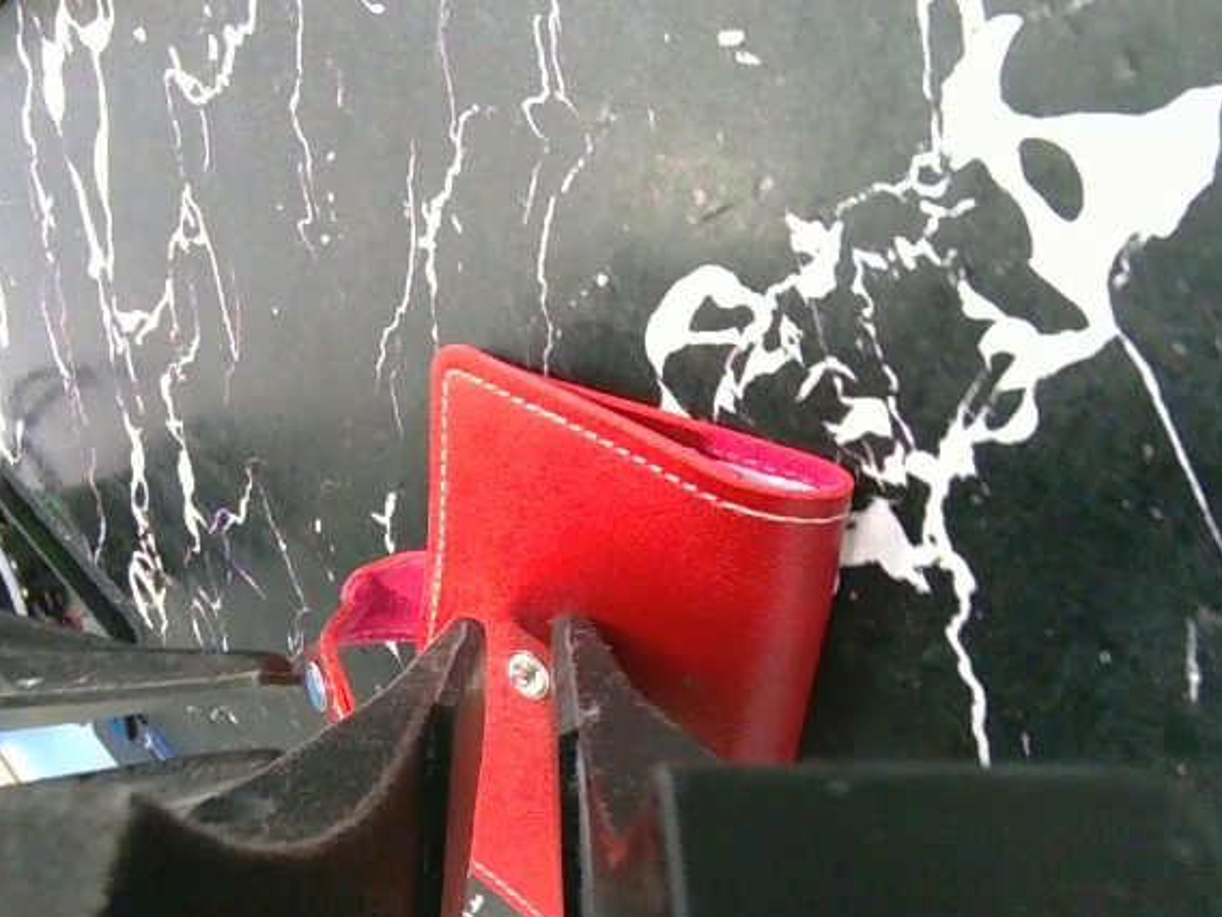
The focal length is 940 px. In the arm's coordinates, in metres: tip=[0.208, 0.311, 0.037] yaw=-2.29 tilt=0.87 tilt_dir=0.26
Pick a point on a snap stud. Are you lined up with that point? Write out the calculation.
Snap stud: at (526, 672)
Spot straight below the gripper: (527, 629)
Gap right in the image ≈ -0.001 m
Gap up in the image ≈ -0.009 m
Image right, in the arm's axes = (cos(yaw), sin(yaw)) = (cos(-2.29), sin(-2.29)) = (-0.659, -0.752)
Image up, in the arm's axes = (-sin(yaw), cos(yaw)) = (0.752, -0.659)
Move = gap right * image right + gap up * image up = -0.001 * (-0.659, -0.752) + (-0.009) * (0.752, -0.659) = (-0.006, 0.007) m
New position = tip + move = (0.208, 0.311) + (-0.006, 0.007) = (0.202, 0.318) m
Length of the move = sqrt((-0.006)^2 + 0.007^2) = 0.009 m
Lined up (within 0.02 m)? 0.009 < 0.02, so yes
